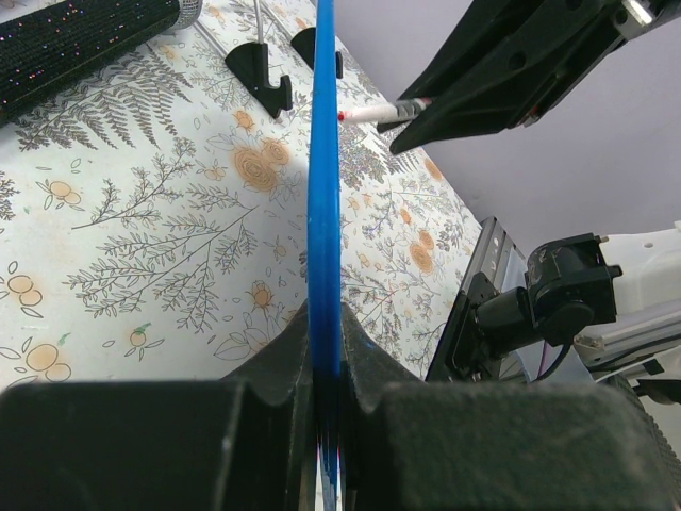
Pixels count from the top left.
From where the picture was taken, pixel (x=566, y=46) is about 203 mm away.
Looking through the camera, pixel (x=33, y=251) is about 203 mm away.
The z-distance from the camera to pixel (x=650, y=37) is 521 mm.
The distance from the camera to pixel (x=131, y=96) is 294 mm.
From where the picture was taken, pixel (x=497, y=70) is about 214 mm away.
